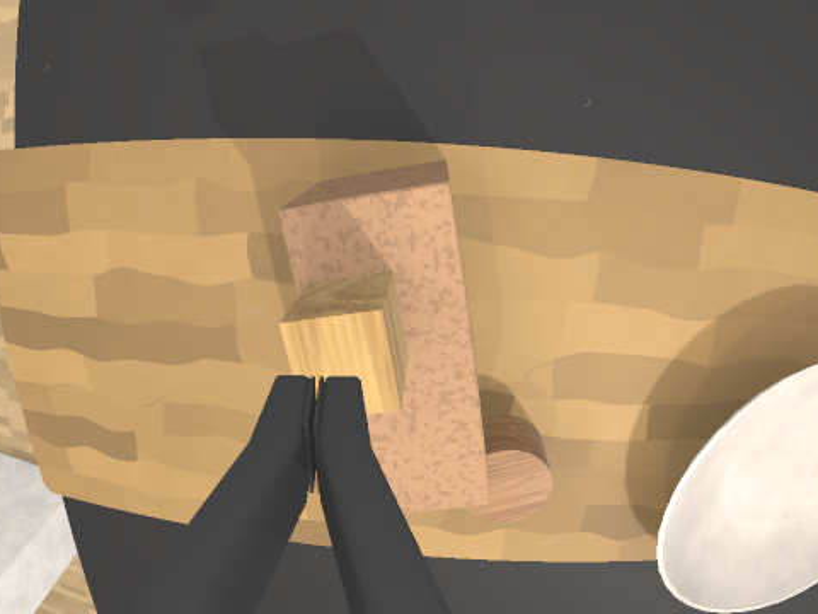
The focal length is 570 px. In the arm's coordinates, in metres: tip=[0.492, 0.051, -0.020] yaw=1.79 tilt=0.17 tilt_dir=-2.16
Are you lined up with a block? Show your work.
Block: at (350, 336)
Where the gripper would land: (346, 341)
Error right in the picture ≈ 0.000 m
Error up in the picture ≈ 0.001 m
Picture right, in the arm's axes = (cos(yaw), sin(yaw)) = (cos(1.79), sin(1.79)) = (-0.217, 0.976)
Picture up, in the arm's axes = (-sin(yaw), cos(yaw)) = (-0.976, -0.217)
Move = error right × picture right + error up × picture up = 0.000 × (-0.217, 0.976) + 0.001 × (-0.976, -0.217) = (-0.001, 0.000) m
Target = tip + move = (0.492, 0.051) + (-0.001, 0.000) = (0.491, 0.051) m
Length of the move = √((-0.001)² + 0.000²) = 0.001 m
Lined up (within 0.02 m)? 0.001 < 0.02, so yes
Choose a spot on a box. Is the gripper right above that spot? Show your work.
Box: at (432, 316)
Where the gripper would land: (346, 341)
Error right in the picture ≈ 0.021 m
Error up in the picture ≈ -0.005 m, ignoring height (the point only appears above the landing spot because of the viewpoint)
Picture right, in the arm's axes = (cos(yaw), sin(yaw)) = (cos(1.79), sin(1.79)) = (-0.217, 0.976)
Picture up, in the arm's axes = (-sin(yaw), cos(yaw)) = (-0.976, -0.217)
Move = error right × picture right + error up × picture up = 0.021 × (-0.217, 0.976) + (-0.005) × (-0.976, -0.217) = (0.000, 0.022) m
Target = tip + move = (0.492, 0.051) + (0.000, 0.022) = (0.492, 0.073) m
Length of the move = √(0.000² + 0.022²) = 0.022 m
Lined up (within 0.02 m)? 0.022 ≥ 0.02, so no
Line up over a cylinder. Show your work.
Cylinder: at (513, 469)
Where the gripper would land: (346, 341)
Error right in the picture ≈ 0.060 m
Error up in the picture ≈ -0.089 m
Picture right, in the arm's axes = (cos(yaw), sin(yaw)) = (cos(1.79), sin(1.79)) = (-0.217, 0.976)
Picture up, in the arm's axes = (-sin(yaw), cos(yaw)) = (-0.976, -0.217)
Move = error right × picture right + error up × picture up = 0.060 × (-0.217, 0.976) + (-0.089) × (-0.976, -0.217) = (0.074, 0.078) m
Target = tip + move = (0.492, 0.051) + (0.074, 0.078) = (0.566, 0.129) m
Length of the move = √(0.074² + 0.078²) = 0.108 m
Lined up before the move (within 0.02 m)? 0.108 ≥ 0.02, so no
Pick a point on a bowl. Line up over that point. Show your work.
Bowl: at (788, 486)
Where the gripper would land: (346, 341)
Error right in the picture ≈ 0.235 m
Error up in the picture ≈ -0.124 m
Picture right, in the arm's axes = (cos(yaw), sin(yaw)) = (cos(1.79), sin(1.79)) = (-0.217, 0.976)
Picture up, in the arm's axes = (-sin(yaw), cos(yaw)) = (-0.976, -0.217)
Move = error right × picture right + error up × picture up = 0.235 × (-0.217, 0.976) + (-0.124) × (-0.976, -0.217) = (0.070, 0.256) m
Target = tip + move = (0.492, 0.051) + (0.070, 0.256) = (0.562, 0.307) m
Length of the move = √(0.070² + 0.256²) = 0.265 m
Lined up before the move (within 0.02 m)? 0.265 ≥ 0.02, so no
